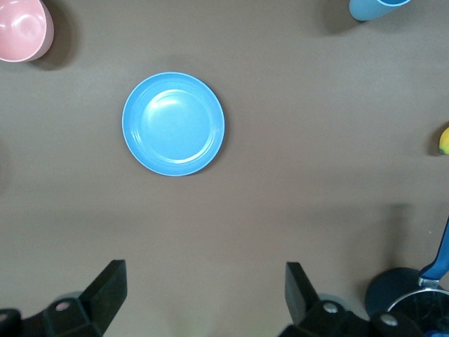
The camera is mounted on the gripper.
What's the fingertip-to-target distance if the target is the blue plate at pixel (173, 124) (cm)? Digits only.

41.9

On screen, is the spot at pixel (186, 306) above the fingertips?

no

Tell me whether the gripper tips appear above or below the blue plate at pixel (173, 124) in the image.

below

